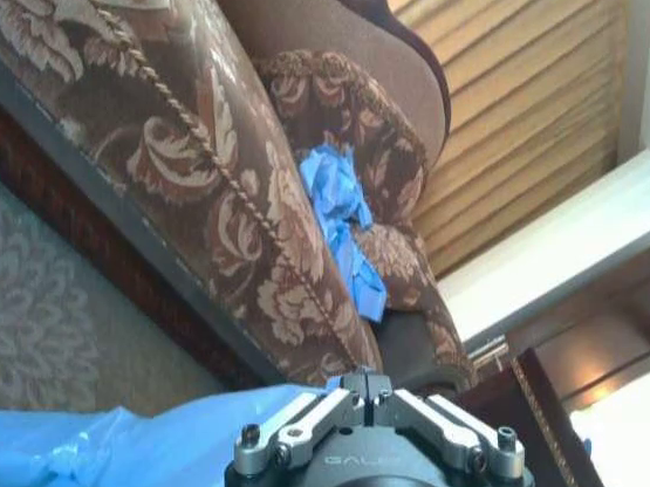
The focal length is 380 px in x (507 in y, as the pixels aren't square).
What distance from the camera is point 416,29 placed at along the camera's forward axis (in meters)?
2.265

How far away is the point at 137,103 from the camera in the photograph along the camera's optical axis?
0.611 meters

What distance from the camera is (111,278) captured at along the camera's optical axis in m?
0.825

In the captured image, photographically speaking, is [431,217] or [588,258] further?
[431,217]

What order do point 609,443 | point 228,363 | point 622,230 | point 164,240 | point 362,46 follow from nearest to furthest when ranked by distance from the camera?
point 164,240, point 228,363, point 362,46, point 622,230, point 609,443

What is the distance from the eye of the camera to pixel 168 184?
2.225ft

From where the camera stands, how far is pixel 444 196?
2.984 m

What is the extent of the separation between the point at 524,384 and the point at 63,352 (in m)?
0.887

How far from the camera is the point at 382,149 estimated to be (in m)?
1.552

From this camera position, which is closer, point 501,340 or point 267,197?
point 267,197

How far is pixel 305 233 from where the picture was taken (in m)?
0.907

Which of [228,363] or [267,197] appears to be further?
[228,363]

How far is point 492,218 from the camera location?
313.6 cm

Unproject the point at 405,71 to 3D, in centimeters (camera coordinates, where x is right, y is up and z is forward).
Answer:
(37.3, 58.9, 173.2)

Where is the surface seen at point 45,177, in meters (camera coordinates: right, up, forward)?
(-0.500, 0.089, 0.709)

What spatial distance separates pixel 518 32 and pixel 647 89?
2.973 ft

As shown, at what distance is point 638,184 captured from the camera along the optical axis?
7.622ft

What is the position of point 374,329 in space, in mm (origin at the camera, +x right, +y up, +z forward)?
(184, -236, 1381)

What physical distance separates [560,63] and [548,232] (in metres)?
0.868

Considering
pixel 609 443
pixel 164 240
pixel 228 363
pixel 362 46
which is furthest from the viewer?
pixel 609 443

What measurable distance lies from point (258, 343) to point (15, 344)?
1.461 ft

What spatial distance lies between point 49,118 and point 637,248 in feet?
9.337

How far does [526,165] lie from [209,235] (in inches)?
111.94
